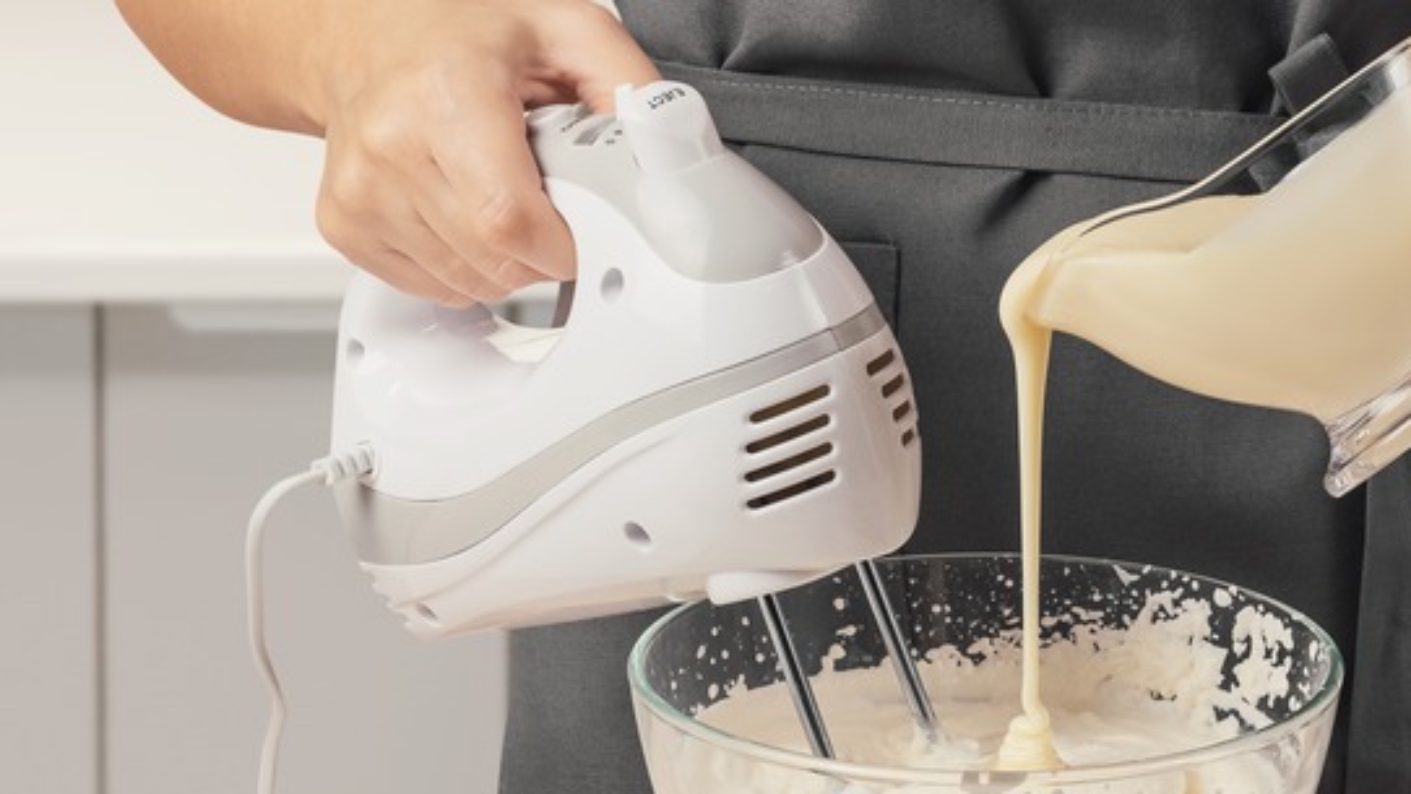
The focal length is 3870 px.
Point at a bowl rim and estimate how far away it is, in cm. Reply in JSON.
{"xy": [1003, 777], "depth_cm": 111.7}
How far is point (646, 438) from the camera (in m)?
1.18
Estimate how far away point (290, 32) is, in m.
1.35
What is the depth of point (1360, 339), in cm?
116.8
